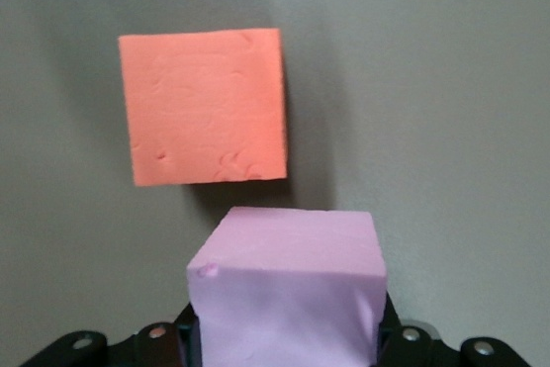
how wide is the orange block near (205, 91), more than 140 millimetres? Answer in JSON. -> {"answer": false}
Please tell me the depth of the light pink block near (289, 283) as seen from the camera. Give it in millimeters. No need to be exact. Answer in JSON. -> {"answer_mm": 116}
